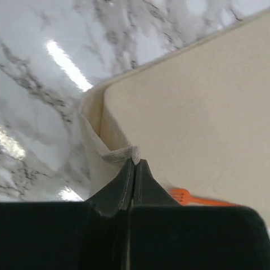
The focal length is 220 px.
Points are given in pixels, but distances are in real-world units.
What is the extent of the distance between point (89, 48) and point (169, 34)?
10.1cm

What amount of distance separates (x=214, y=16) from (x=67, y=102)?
22.1 centimetres

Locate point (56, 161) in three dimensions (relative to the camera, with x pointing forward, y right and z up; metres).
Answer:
(0.257, -0.090, -0.030)

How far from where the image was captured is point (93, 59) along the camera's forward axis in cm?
25.1

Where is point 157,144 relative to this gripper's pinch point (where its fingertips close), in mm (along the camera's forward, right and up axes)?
(143, 29, 8)

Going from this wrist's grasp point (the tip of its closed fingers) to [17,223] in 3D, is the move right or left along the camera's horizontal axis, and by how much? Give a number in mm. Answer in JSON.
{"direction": "left", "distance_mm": 19}

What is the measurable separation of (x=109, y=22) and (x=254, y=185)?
32.8cm

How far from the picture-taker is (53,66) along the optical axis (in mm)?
241

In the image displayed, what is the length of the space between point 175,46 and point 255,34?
0.130 meters

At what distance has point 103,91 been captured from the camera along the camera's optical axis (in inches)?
10.26

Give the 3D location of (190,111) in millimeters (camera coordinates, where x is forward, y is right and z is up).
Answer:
(298, 77, 33)

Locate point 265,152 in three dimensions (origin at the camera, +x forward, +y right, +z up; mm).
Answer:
(350, 215, -29)

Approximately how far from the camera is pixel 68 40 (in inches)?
9.49

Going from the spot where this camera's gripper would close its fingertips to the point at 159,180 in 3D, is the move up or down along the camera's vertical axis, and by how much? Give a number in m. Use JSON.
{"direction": "down", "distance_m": 0.042}

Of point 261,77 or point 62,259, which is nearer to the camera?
point 62,259

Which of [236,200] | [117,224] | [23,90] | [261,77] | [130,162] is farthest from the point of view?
[236,200]

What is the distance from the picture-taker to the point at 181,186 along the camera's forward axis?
0.314 m

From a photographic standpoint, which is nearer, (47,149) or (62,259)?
(62,259)

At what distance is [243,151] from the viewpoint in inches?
13.12

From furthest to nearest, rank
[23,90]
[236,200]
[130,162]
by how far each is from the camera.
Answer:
[236,200] > [23,90] > [130,162]

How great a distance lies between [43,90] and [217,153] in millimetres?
245

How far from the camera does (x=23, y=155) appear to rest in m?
0.246

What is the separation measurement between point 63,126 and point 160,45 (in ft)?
0.500

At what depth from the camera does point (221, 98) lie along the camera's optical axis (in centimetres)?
30.8

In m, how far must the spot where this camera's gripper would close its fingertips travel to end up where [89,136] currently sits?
0.121

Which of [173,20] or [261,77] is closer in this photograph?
[173,20]

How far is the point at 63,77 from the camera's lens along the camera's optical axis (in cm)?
24.6
